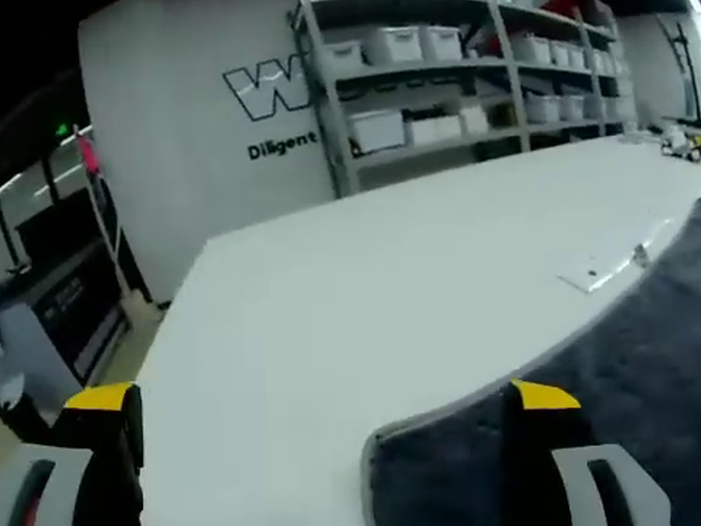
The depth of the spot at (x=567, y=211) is 40 cm.
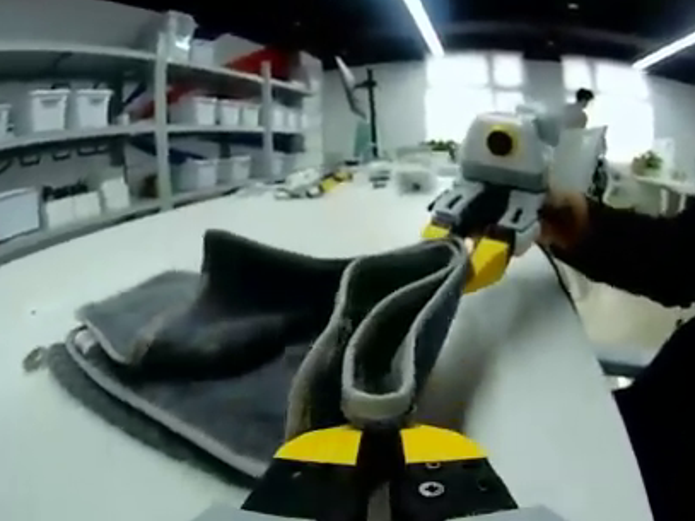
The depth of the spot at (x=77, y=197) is 193 cm.
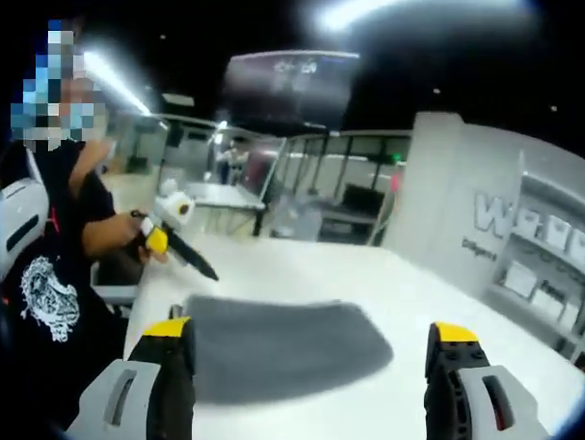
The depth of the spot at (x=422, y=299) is 57 cm.
